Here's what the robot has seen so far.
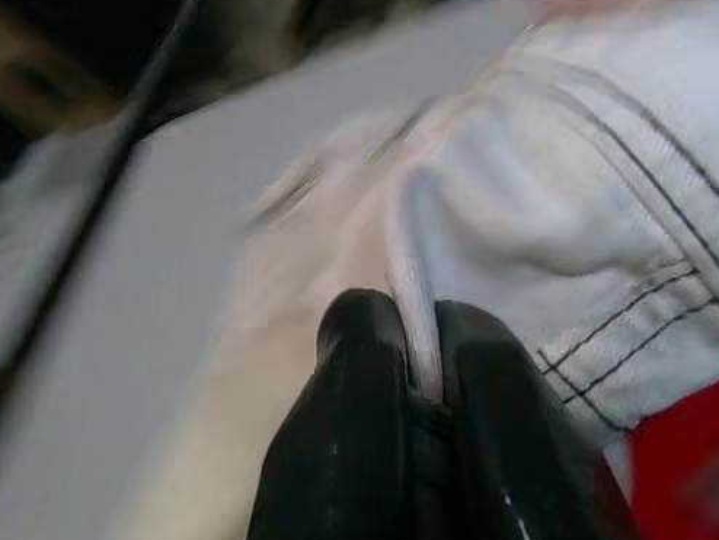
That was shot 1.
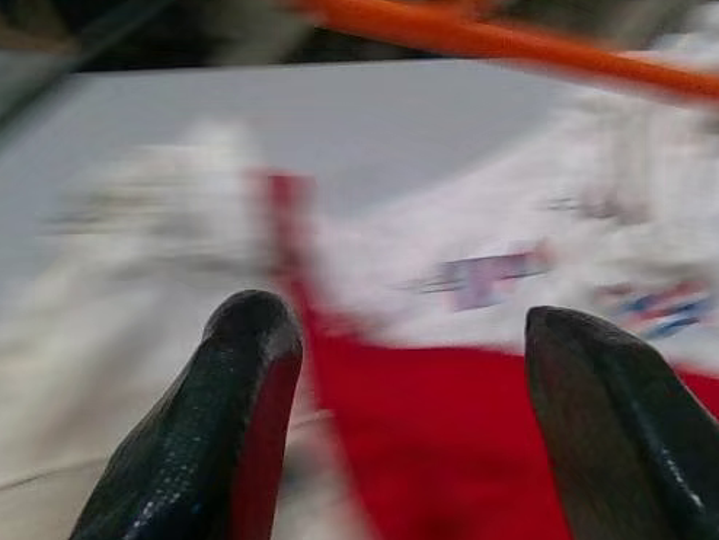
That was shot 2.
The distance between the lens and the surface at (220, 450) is 6 centimeters.
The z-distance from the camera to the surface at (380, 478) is 22 centimeters.
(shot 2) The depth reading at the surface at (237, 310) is 9 centimeters.
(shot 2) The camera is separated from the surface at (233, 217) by 29 centimeters.
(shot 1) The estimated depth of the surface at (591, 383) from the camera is 9 centimeters.
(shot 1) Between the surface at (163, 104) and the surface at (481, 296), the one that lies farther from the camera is the surface at (163, 104).
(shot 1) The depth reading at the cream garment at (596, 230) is 10 centimeters.
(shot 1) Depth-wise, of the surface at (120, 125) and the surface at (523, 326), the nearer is the surface at (523, 326).
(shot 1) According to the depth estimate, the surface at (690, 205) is 9 centimeters from the camera.
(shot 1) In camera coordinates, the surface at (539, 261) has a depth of 10 centimeters.
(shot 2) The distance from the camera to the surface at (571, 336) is 8 centimeters.
